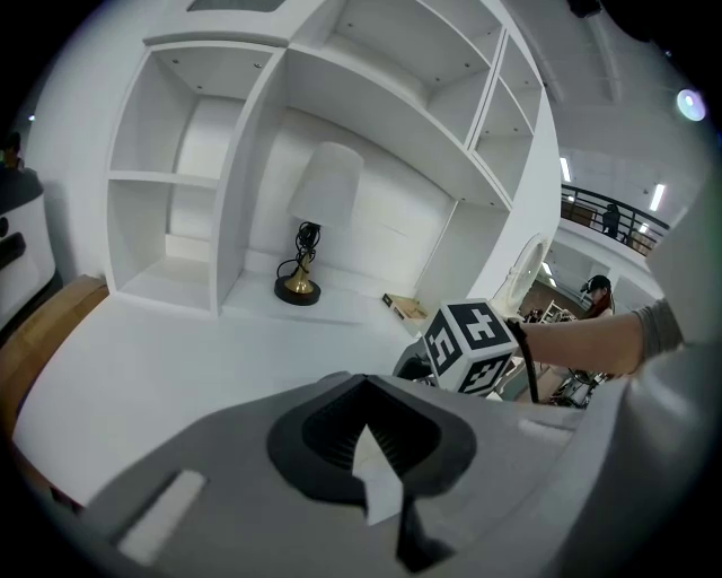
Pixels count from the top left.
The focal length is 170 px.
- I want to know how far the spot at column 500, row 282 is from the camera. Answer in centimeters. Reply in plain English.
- Looking through the camera, the spot at column 500, row 282 is about 107.3 cm away.
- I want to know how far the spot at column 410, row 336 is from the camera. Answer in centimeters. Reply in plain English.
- Looking through the camera, the spot at column 410, row 336 is about 52.3 cm away.
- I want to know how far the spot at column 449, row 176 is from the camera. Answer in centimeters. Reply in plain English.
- Looking through the camera, the spot at column 449, row 176 is about 44.0 cm away.
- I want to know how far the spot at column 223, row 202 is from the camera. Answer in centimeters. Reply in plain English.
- Looking through the camera, the spot at column 223, row 202 is about 20.7 cm away.
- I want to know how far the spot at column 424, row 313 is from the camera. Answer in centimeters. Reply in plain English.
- Looking through the camera, the spot at column 424, row 313 is about 67.4 cm away.
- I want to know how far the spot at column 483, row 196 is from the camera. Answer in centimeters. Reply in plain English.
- Looking through the camera, the spot at column 483, row 196 is about 44.5 cm away.
